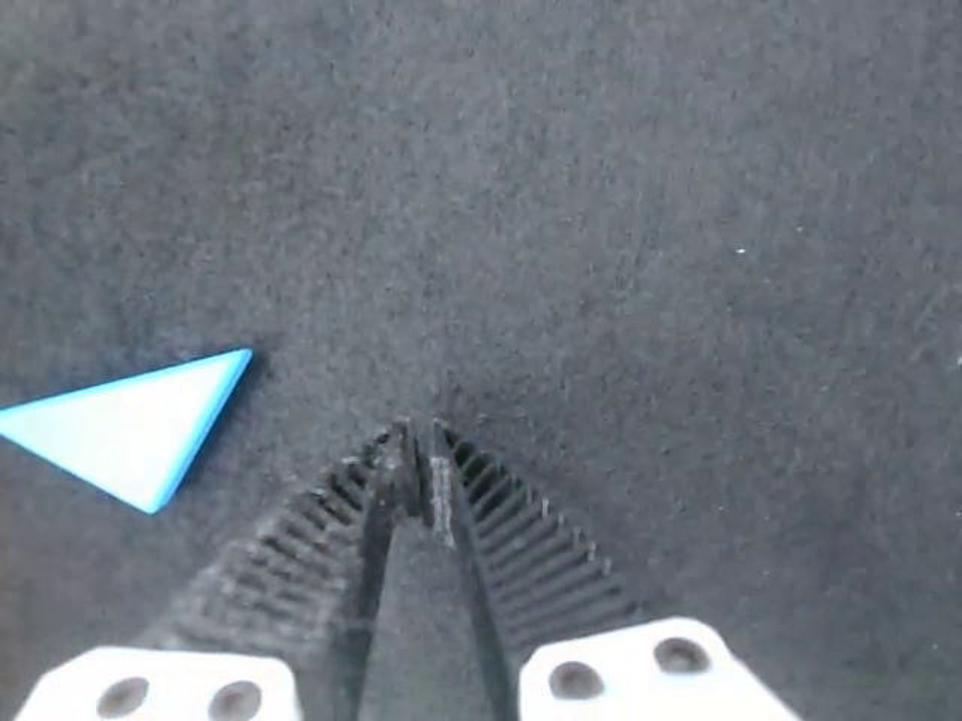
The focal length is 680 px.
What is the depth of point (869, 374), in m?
0.135
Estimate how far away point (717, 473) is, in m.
0.136
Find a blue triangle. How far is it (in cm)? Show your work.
Location: (137, 427)
Opposite edges: (122, 378), (155, 511)
Apparent size = √((155 - 122)² + (511 - 378)²) = 137 px
True size ≈ 2.5 cm
Distance from the camera = focal length · true size / apparent size = 680 · 2.5 / 137 = 12.4 cm
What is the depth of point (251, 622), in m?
0.082
